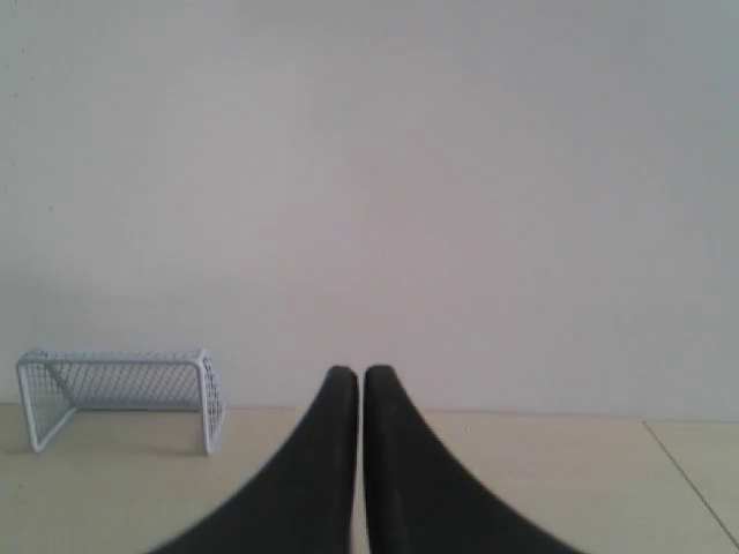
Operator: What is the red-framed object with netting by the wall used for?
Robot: Its frame is white, not red; it's a toy goal.
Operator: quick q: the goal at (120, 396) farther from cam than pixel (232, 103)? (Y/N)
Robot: Y
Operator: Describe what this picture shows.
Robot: A small white goal with a net stands on the left of a light tan surface in front of a plain pale wall, with two dark gripper fingers pointing in from the bottom of the view.
